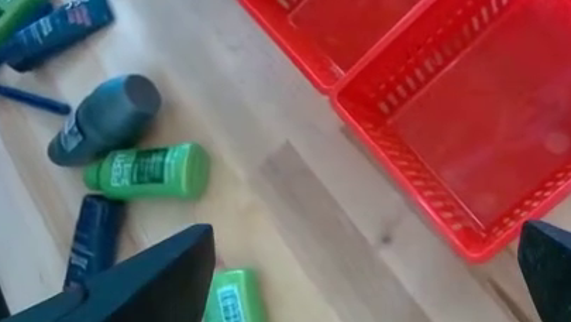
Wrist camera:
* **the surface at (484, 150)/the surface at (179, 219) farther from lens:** surface at (179, 219)
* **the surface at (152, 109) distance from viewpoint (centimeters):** 34
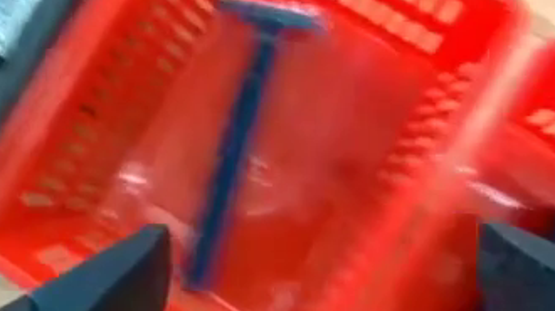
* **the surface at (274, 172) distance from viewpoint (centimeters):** 22
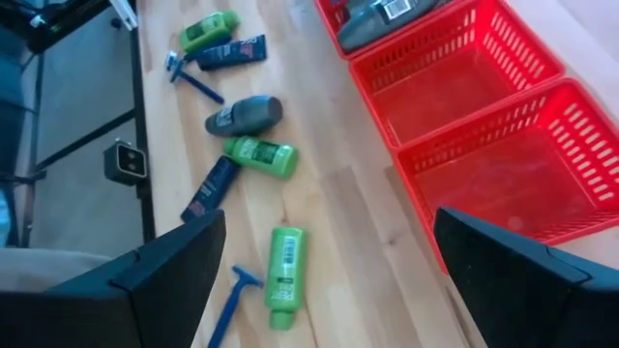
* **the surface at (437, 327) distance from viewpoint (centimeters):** 27
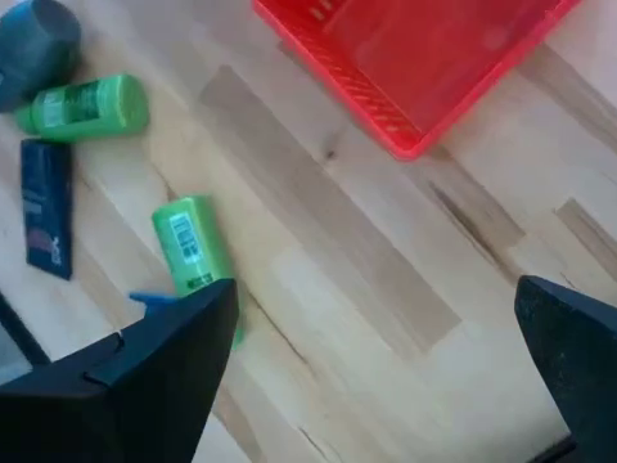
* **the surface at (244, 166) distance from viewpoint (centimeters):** 28
